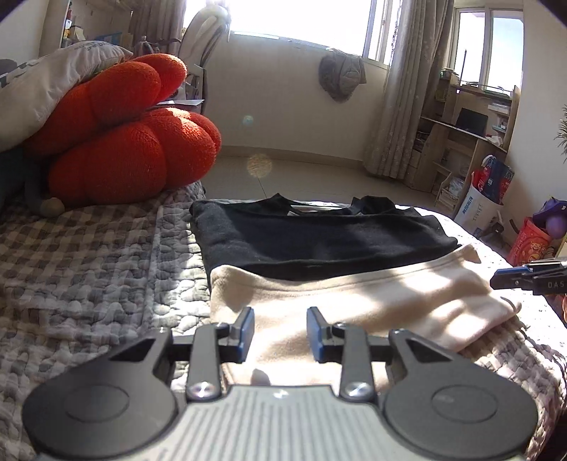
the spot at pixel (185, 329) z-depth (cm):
19.5
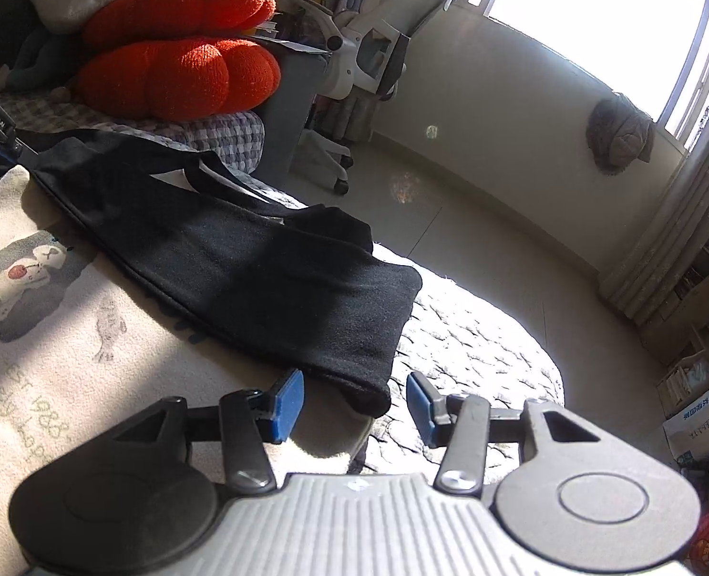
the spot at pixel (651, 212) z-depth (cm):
153.2
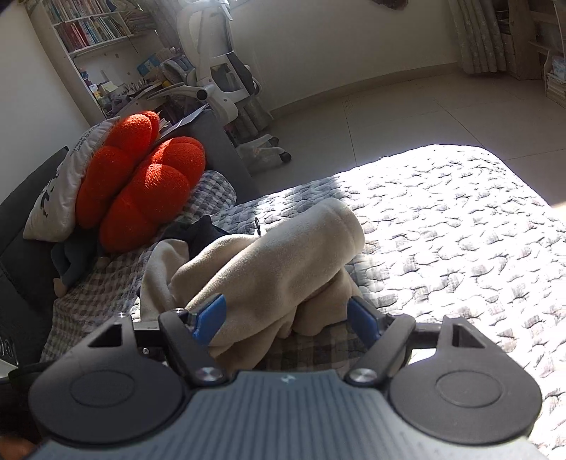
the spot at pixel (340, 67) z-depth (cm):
174.7
